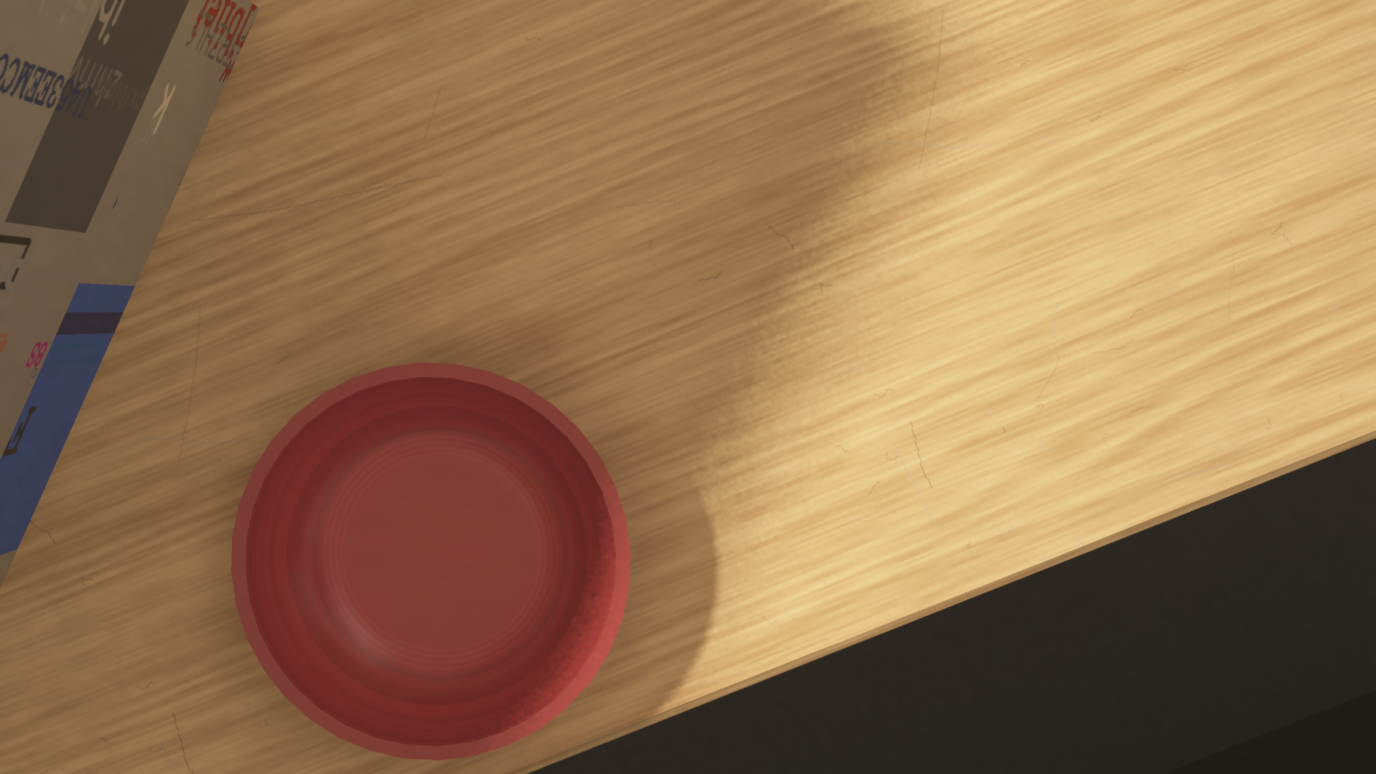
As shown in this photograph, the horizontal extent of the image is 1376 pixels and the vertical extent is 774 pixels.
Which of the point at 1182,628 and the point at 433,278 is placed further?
the point at 1182,628

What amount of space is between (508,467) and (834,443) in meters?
0.071

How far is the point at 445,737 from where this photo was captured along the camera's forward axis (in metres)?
0.409

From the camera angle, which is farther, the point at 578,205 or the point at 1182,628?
the point at 1182,628

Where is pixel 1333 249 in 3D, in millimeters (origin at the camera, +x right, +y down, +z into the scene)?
(140, -30, 424)

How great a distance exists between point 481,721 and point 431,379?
0.073 meters

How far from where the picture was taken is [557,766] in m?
1.044

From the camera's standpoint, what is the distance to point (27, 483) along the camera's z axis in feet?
1.347

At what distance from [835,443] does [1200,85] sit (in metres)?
0.111

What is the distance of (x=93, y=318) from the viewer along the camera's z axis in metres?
0.405

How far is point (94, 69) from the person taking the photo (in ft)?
1.115

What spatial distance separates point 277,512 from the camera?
0.412 m

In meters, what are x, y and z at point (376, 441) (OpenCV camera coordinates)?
(-0.067, 0.012, 0.419)

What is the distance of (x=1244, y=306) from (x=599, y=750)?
2.217 ft

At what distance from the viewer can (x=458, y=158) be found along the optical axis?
16.66 inches

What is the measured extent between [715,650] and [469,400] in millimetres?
77

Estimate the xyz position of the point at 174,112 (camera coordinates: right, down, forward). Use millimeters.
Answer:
(-104, -56, 395)

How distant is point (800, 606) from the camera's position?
42.7 centimetres

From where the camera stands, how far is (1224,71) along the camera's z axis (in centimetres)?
42.2

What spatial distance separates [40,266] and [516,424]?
10.4cm
